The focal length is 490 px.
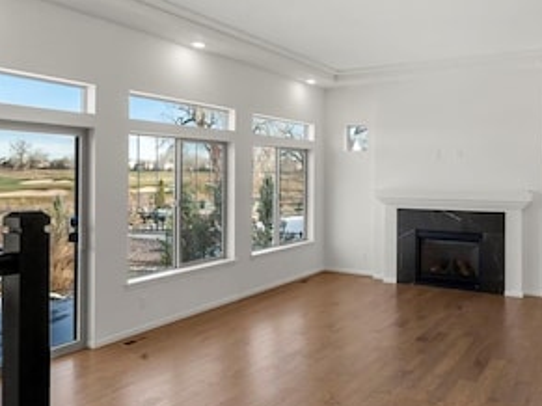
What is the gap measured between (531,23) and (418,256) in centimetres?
347

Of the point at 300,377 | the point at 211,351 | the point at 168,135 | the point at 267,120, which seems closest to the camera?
the point at 300,377

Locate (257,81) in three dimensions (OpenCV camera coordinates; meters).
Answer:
(-0.11, -1.59, 6.40)

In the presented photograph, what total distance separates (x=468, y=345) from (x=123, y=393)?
283 cm

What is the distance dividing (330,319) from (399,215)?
7.36 feet

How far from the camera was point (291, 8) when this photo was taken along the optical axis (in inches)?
175

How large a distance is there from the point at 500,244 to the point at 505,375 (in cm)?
276

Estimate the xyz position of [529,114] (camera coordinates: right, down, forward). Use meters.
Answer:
(3.39, -1.16, 5.79)

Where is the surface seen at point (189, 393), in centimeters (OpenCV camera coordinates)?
(-52, 133, 372)

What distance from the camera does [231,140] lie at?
6.09m

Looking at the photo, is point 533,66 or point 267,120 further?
point 267,120

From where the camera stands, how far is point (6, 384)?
64.7 inches

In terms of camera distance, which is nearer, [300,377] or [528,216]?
[300,377]

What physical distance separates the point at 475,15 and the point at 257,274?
4.11 meters

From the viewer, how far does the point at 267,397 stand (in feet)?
11.7

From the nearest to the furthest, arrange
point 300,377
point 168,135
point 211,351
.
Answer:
point 300,377
point 211,351
point 168,135

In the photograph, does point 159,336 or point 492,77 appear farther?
point 492,77

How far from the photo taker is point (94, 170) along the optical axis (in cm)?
477

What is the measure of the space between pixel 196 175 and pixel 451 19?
130 inches

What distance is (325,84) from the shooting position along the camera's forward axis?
23.9ft

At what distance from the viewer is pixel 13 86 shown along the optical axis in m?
4.29

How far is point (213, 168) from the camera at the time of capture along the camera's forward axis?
6078 millimetres

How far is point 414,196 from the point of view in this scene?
660cm
